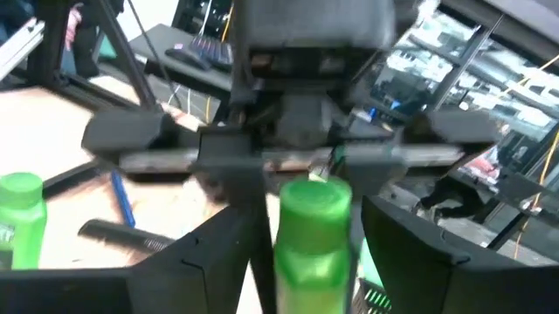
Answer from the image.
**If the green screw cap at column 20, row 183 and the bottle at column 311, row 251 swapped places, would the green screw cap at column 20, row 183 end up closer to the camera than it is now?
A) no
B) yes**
B

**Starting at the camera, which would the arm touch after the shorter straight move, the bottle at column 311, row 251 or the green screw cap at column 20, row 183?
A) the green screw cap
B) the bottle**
B

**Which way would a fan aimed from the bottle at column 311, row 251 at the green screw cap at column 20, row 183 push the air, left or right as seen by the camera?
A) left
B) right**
A

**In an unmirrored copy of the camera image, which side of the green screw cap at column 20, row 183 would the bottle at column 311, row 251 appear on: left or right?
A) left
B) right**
B

